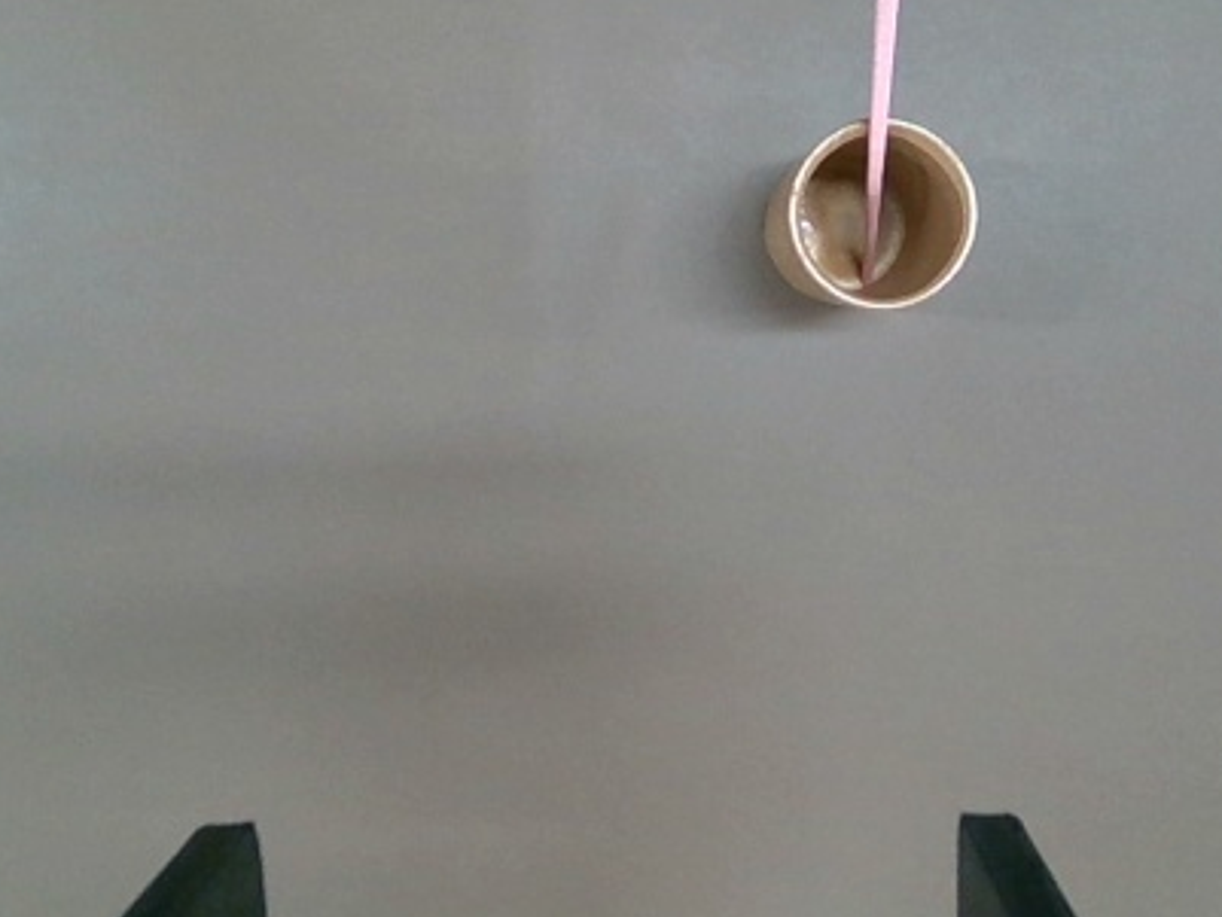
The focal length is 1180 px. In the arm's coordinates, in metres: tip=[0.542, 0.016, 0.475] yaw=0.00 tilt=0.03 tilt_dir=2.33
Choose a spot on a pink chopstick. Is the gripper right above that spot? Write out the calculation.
Pink chopstick: pixel (876, 129)
Spot straight below the gripper: (679, 436)
Error right in the picture ≈ 0.087 m
Error up in the picture ≈ 0.146 m
Picture right, in the arm's axes = (cos(yaw), sin(yaw)) = (cos(0.00), sin(0.00)) = (1.000, 0.000)
Picture up, in the arm's axes = (-sin(yaw), cos(yaw)) = (0.000, 1.000)
Move = error right * picture right + error up * picture up = 0.087 * (1.000, 0.000) + 0.146 * (0.000, 1.000) = (0.087, 0.146) m
Goal = tip + move = (0.542, 0.016) + (0.087, 0.146) = (0.629, 0.162) m
Distance to move = sqrt(0.087^2 + 0.146^2) = 0.170 m
Lined up (within 0.02 m)? 0.170 >= 0.02, so no
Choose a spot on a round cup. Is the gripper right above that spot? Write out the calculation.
Round cup: pixel (943, 214)
Spot straight below the gripper: (679, 436)
Error right in the picture ≈ 0.126 m
Error up in the picture ≈ 0.113 m
Picture right, in the arm's axes = (cos(yaw), sin(yaw)) = (cos(0.00), sin(0.00)) = (1.000, 0.000)
Picture up, in the arm's axes = (-sin(yaw), cos(yaw)) = (0.000, 1.000)
Move = error right * picture right + error up * picture up = 0.126 * (1.000, 0.000) + 0.113 * (0.000, 1.000) = (0.126, 0.113) m
Goal = tip + move = (0.542, 0.016) + (0.126, 0.113) = (0.668, 0.129) m
Distance to move = sqrt(0.126^2 + 0.113^2) = 0.169 m
Lined up (within 0.02 m)? 0.169 >= 0.02, so no
